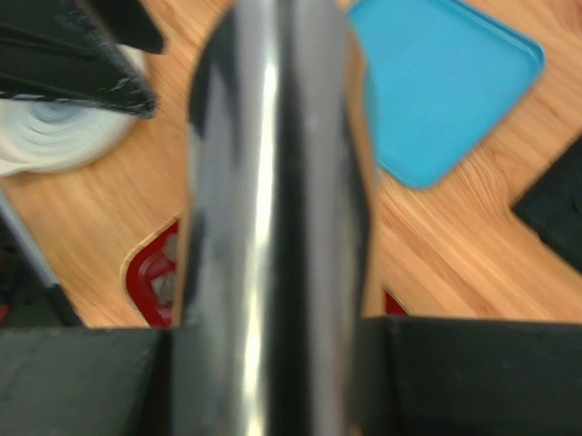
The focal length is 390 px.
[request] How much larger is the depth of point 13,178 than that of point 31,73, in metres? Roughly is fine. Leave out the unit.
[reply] 0.23
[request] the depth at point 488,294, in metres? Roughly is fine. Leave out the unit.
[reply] 0.31
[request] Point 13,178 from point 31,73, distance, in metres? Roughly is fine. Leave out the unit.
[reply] 0.29
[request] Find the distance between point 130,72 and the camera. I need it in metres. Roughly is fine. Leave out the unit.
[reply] 0.18
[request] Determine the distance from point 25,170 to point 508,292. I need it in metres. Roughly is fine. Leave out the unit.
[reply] 0.46
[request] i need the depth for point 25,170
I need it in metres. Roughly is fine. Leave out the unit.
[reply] 0.39
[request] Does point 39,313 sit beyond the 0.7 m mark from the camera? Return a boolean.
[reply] false
